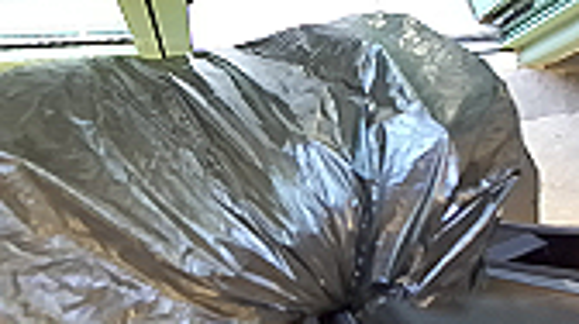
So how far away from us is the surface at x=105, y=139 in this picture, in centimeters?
about 13.9 cm

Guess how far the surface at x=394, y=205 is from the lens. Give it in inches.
about 4.8 in

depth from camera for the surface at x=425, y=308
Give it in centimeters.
about 10.4 cm

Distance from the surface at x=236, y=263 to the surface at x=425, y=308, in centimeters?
about 6.8 cm

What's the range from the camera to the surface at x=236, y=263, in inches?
about 4.7 in

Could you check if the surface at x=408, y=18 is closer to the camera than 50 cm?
yes

